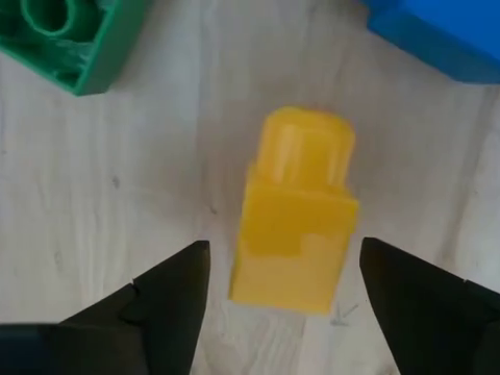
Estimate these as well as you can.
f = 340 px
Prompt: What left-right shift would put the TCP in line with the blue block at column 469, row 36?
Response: Best guess: 4.0 centimetres right.

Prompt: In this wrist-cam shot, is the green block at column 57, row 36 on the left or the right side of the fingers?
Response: Should be left.

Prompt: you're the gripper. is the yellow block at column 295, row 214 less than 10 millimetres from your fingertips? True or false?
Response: false

